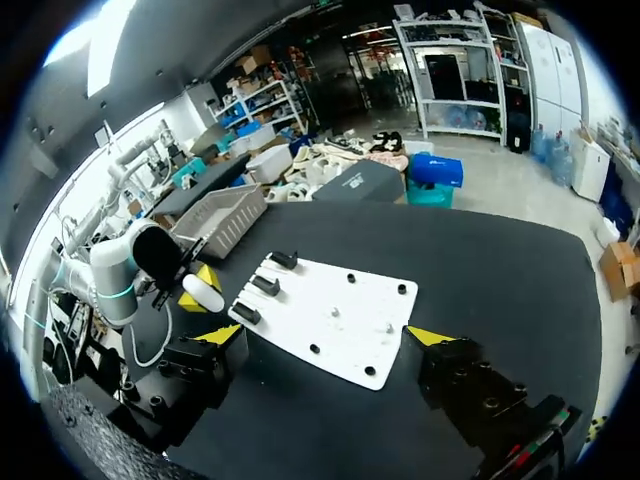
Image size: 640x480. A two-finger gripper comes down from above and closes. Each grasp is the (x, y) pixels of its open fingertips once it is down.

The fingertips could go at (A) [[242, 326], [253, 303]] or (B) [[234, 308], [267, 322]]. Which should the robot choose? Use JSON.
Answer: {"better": "B", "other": "blocked"}

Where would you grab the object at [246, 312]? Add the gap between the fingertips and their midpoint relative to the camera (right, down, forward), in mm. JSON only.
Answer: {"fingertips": [[230, 317], [270, 313]], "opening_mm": 86, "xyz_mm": [-128, 109, 329]}

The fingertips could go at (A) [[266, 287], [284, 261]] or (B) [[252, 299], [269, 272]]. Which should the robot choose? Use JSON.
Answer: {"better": "B", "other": "finger_hits_object"}

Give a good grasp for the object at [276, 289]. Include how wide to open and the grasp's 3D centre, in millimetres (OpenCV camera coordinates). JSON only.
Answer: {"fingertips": [[266, 273], [271, 306]], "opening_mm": 77, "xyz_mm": [-98, 66, 357]}

